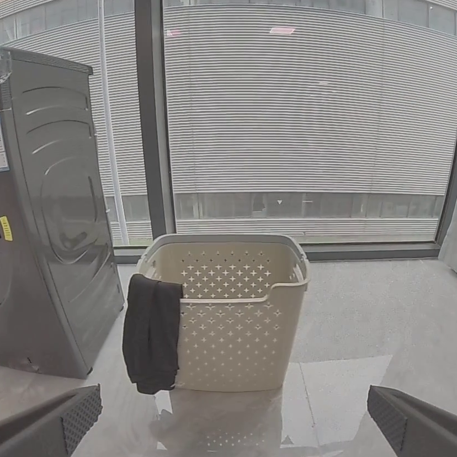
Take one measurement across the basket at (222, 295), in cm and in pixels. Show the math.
Physical span: about 40.9 cm
Edges: (222, 237), (222, 391)
Span in pixels = 391 - 237 = 154 px
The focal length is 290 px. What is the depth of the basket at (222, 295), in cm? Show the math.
Depth = focal length * physical span / span in pixels = 290 * 40.9 / 154 = 77.0 cm
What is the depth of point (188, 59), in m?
1.05
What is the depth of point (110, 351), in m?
0.84
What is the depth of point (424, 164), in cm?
123.6
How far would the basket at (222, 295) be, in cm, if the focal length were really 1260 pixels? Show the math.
Depth = focal length * physical span / span in pixels = 1260 * 40.9 / 154 = 334.6 cm
